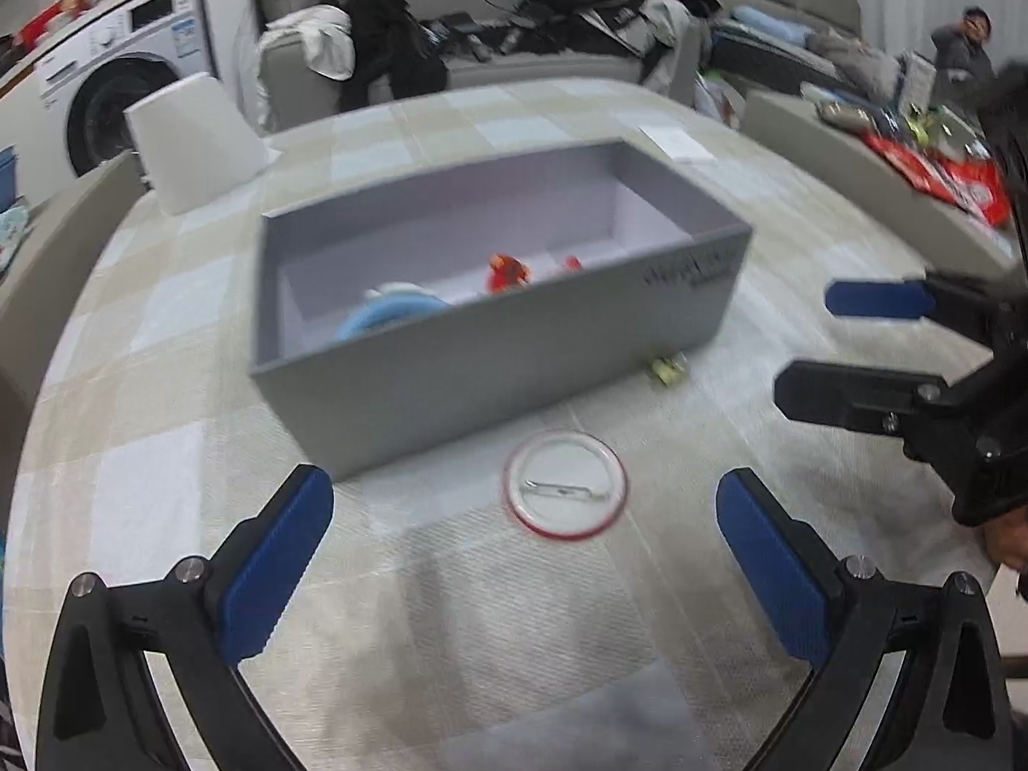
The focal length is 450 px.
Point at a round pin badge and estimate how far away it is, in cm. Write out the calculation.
Location: (566, 485)
Edge pixels: (503, 485), (627, 485)
Size in the image = 627 - 503 = 124 px
True size ≈ 4.4 cm
Depth = focal length * true size / size in the image = 450 * 4.4 / 124 = 16.0 cm
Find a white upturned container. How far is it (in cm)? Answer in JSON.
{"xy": [190, 142], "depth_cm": 29.2}
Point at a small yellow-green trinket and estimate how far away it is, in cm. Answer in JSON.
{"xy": [668, 369], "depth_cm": 18.3}
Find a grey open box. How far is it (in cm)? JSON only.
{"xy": [493, 361], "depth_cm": 14.3}
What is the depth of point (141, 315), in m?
0.223
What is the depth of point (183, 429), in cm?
16.5
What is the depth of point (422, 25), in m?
1.182
